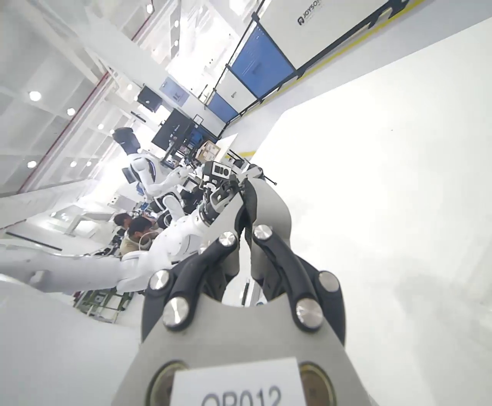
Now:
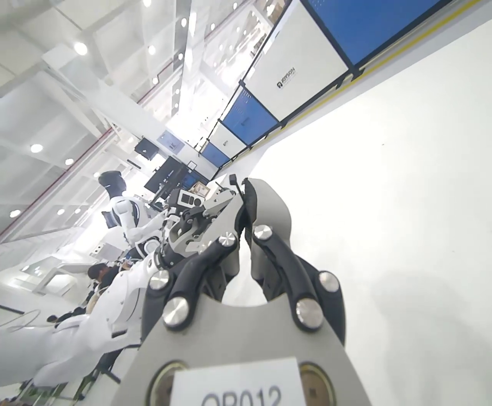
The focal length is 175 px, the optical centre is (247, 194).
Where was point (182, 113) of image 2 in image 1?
[184, 53]
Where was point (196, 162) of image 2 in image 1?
[202, 115]
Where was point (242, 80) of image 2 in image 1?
[256, 14]
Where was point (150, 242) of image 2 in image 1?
[167, 197]
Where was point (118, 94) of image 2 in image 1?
[111, 29]
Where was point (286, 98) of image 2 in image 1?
[307, 38]
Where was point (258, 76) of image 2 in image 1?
[275, 8]
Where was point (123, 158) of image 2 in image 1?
[126, 110]
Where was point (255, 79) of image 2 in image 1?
[271, 12]
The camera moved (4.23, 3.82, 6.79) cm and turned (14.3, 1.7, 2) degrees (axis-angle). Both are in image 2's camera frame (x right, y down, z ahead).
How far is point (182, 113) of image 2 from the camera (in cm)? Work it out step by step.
Same point in image 1: (184, 53)
Lens distortion: small
With the camera's turn undone = (184, 53) rotated by (-14.3, -1.7, -2) degrees = (184, 115)
Disparity in x = 184 - 182 = 2 px, too small to triangulate
Depth: about 636.8 cm
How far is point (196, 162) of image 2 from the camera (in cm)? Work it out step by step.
Same point in image 1: (202, 115)
Lens distortion: small
With the camera's turn undone = (202, 115) rotated by (-14.3, -1.7, -2) degrees = (198, 164)
Disparity in x = 198 - 196 = 2 px, too small to triangulate
Depth: about 554.8 cm
